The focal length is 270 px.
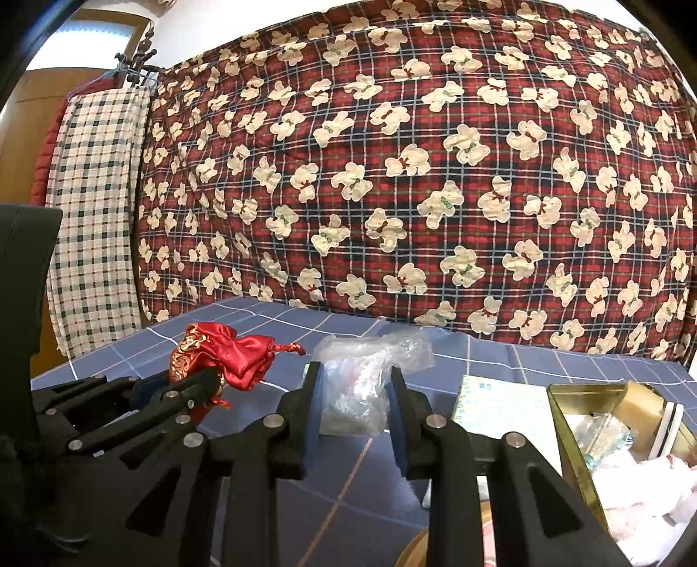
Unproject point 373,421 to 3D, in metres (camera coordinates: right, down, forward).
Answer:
(0.010, 0.056, 0.115)

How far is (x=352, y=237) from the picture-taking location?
47.0 centimetres

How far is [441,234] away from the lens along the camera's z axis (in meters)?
0.418

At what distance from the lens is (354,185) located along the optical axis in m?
0.433

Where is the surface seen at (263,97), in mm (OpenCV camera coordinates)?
(-205, -471, 465)

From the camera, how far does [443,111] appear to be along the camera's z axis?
34.9cm

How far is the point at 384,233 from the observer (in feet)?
1.473

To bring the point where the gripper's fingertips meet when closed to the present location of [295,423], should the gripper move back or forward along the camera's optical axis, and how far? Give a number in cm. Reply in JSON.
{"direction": "back", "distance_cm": 5.0}

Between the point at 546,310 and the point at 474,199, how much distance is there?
24.3 cm

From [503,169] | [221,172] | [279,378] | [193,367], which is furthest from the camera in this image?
[221,172]

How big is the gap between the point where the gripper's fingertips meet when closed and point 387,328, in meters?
0.354

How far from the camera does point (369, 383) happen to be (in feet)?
0.400

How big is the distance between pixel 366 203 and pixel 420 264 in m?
0.139

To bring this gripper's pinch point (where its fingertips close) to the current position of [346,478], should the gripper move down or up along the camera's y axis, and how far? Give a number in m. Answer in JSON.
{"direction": "down", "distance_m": 0.104}

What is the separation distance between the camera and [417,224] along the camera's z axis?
424mm

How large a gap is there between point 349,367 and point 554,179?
0.459m

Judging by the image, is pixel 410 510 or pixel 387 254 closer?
pixel 410 510

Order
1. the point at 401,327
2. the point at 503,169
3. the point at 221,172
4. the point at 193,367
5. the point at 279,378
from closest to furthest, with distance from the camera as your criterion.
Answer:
the point at 193,367, the point at 279,378, the point at 503,169, the point at 401,327, the point at 221,172

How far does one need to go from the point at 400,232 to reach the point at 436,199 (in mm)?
83

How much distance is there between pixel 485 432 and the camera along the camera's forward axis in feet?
0.517

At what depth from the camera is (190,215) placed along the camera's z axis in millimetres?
652

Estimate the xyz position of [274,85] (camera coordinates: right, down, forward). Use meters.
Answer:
(-0.179, -0.495, 0.451)

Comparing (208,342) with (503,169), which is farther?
(503,169)

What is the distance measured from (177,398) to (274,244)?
46.7 centimetres

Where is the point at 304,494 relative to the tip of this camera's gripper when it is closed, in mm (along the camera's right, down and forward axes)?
(-36, 108, 29)

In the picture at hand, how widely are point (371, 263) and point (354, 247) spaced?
4.4 cm

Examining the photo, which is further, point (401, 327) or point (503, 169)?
point (401, 327)
